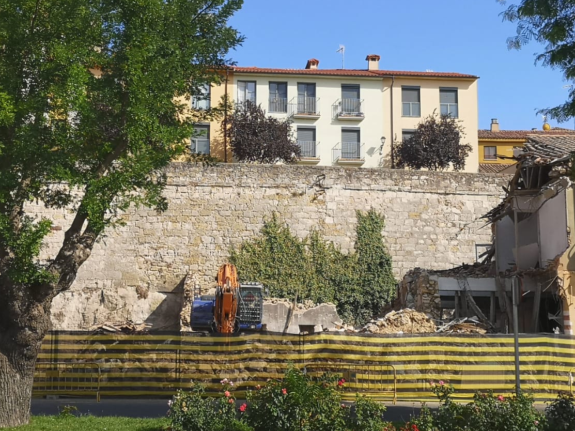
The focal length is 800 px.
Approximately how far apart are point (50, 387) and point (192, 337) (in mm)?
3002

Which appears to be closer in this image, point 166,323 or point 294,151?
point 166,323

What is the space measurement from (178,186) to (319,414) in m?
17.8

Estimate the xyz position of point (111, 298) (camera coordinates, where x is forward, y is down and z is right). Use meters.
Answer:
(25.69, 2.69, -5.69)

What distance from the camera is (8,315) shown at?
11725mm

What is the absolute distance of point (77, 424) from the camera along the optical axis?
11664 millimetres

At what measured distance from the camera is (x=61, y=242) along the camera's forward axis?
2717cm

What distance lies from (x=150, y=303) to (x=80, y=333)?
9.51 meters

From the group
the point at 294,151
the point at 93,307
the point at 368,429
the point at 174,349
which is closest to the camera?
the point at 368,429

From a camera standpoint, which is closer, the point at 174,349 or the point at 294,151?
the point at 174,349

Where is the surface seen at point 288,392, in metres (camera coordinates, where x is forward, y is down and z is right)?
(11.27, 2.48, 0.01)

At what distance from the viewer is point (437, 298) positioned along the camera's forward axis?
25.1 metres

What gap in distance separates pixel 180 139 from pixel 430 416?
5556 mm

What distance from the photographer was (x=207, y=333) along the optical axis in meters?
18.5

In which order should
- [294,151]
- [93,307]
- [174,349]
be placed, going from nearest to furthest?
[174,349], [93,307], [294,151]

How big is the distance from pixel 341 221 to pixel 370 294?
2.79 m

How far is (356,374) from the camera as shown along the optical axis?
16524 mm

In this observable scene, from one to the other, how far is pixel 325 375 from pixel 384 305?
16.1 m

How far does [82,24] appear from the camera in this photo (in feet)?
37.8

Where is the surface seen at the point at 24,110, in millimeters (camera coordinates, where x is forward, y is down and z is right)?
(11259, -1498, -3779)

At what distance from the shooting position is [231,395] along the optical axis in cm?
1241

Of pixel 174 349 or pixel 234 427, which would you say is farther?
pixel 174 349

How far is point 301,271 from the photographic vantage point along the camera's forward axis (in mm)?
27848
